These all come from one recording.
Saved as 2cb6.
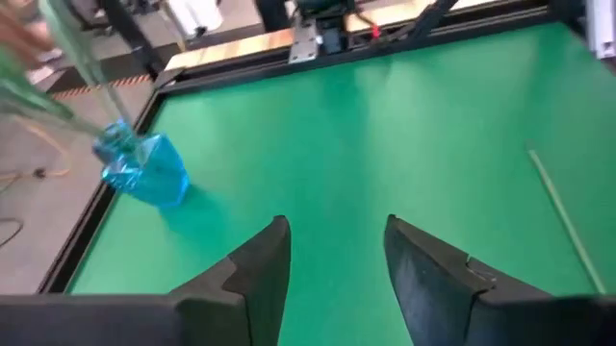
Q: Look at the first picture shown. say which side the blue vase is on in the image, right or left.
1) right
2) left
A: 2
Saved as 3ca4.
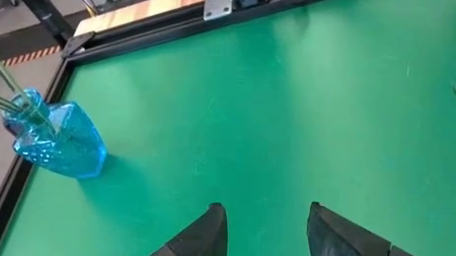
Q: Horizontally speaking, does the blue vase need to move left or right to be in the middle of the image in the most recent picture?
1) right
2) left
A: 1
